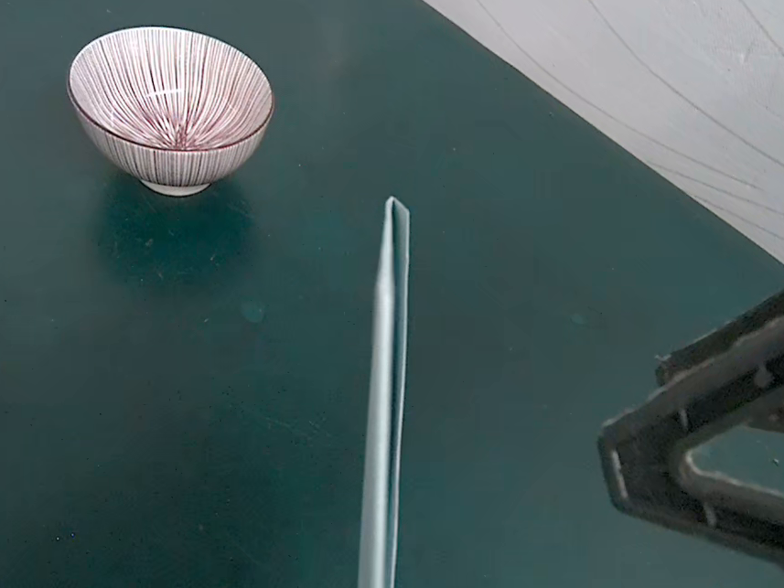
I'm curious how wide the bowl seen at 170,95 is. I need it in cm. About 11.5cm.
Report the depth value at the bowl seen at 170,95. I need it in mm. About 394mm.
